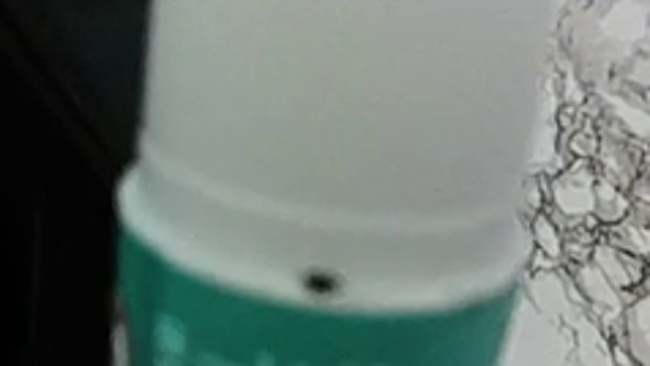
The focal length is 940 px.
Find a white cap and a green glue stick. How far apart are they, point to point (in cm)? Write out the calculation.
White cap: pixel (348, 55), depth ≈ 3.7 cm
Green glue stick: pixel (323, 244), depth ≈ 3.9 cm
Gap across the image ≈ 0.8 cm
Depth gap = 3.9 - 3.7 = 0.2 cm
Distance = √(gap across the image² + depth gap²) = √(0.8² + 0.2²) = 0.8 cm
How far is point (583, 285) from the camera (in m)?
0.442
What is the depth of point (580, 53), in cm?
54.3
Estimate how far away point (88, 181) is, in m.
0.085
